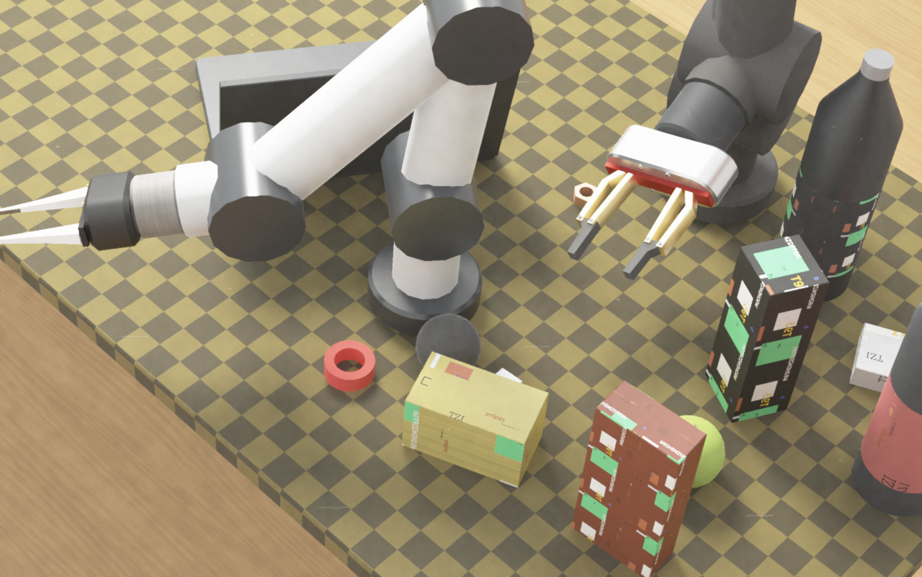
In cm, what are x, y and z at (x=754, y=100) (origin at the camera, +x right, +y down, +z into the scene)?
(30.3, -19.4, 178.3)

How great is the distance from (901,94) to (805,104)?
18.9cm

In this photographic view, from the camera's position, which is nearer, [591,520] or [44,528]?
[591,520]

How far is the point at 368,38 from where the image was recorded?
213.4 centimetres

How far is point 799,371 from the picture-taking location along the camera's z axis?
1.740 metres

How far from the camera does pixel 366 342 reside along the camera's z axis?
1.810 m

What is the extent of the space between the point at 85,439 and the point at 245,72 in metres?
0.737

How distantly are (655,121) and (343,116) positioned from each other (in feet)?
1.911

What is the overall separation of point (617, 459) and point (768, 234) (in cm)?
50.1

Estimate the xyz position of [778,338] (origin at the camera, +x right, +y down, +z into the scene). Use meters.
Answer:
(0.309, 0.049, 1.683)

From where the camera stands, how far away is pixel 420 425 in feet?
5.539

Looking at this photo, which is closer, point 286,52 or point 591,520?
point 591,520

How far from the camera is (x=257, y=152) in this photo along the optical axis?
1.645 m

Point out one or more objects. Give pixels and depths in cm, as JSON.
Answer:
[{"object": "bottle", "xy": [845, 169], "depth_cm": 174.3}]

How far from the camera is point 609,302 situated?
6.137 feet

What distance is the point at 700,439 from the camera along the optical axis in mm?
1516

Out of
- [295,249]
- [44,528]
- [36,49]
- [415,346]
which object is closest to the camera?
[415,346]

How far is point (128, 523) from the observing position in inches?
96.21
